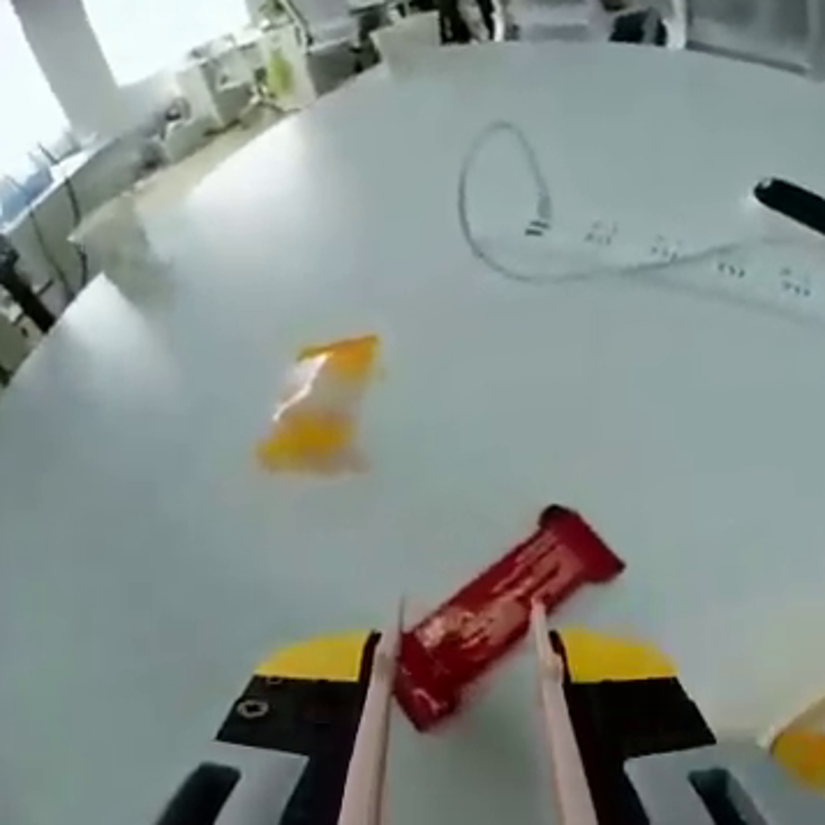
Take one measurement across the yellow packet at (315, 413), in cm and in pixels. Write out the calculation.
Real span ≈ 6.5 cm
Opposite edges: (307, 470), (325, 344)
Span in the image = √((325 − 307)² + (470 − 344)²) = 127 px
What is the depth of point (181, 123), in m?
3.171
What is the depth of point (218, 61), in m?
2.955
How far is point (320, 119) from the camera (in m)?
0.572
